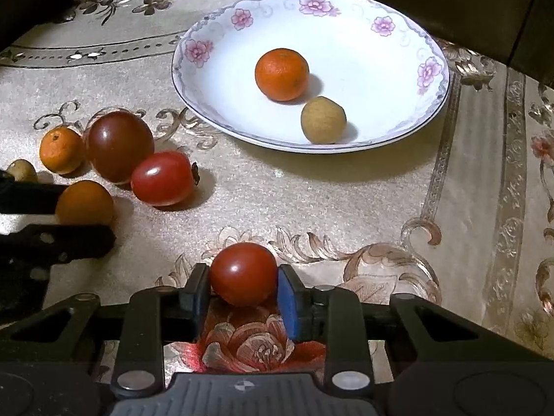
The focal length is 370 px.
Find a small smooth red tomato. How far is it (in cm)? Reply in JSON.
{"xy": [245, 267], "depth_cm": 13.9}
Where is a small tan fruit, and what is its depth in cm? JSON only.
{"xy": [324, 120], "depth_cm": 19.0}
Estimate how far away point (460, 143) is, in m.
0.21
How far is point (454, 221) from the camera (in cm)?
17.8
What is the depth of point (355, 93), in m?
0.23
